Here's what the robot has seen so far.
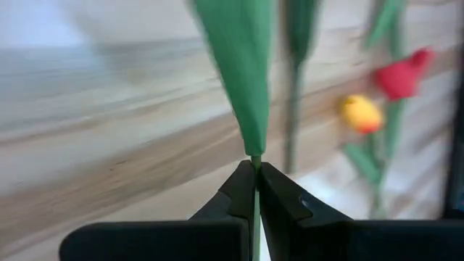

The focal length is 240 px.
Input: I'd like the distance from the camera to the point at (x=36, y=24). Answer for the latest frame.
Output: The camera is 10.0 cm from the point at (x=36, y=24).
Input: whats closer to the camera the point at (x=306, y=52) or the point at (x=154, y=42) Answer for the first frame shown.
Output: The nearer one is the point at (x=154, y=42).
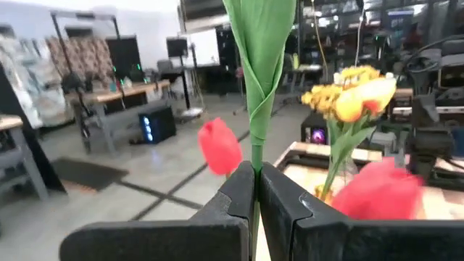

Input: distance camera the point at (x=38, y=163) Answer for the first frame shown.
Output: Looks like 10.7 cm.
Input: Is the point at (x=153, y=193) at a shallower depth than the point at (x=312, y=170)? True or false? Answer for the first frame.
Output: true
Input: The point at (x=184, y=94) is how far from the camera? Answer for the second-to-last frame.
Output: The depth is 14.5 cm.
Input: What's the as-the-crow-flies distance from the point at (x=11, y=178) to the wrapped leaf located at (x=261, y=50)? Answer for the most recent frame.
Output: Roughly 314.5 cm in a straight line.
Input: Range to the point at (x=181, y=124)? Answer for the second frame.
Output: 438.8 cm from the camera.
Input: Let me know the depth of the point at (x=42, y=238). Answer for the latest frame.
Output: It's 182.6 cm away.
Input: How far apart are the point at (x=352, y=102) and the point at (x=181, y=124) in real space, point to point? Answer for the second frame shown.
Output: That's roughly 424.0 cm.
